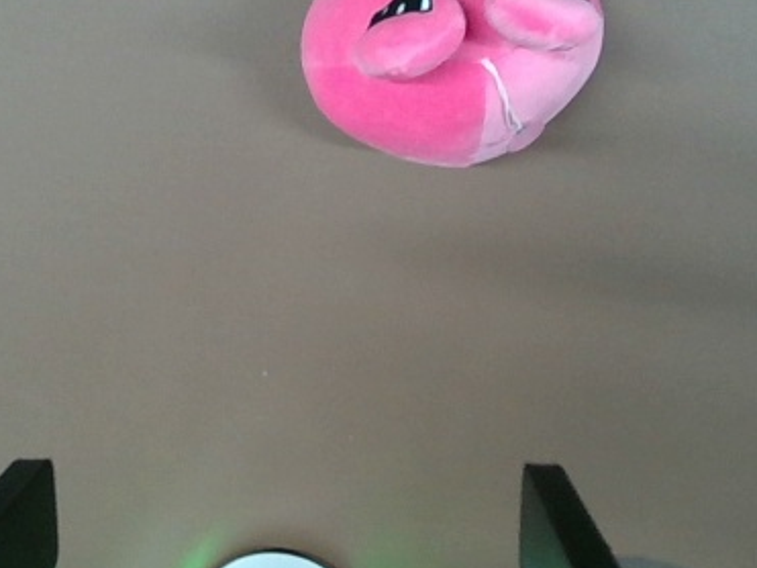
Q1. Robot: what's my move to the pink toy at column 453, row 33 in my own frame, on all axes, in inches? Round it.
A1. 3 in to the right, 5 in up, 10 in forward.

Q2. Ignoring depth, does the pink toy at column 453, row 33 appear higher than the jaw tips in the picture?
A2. Yes.

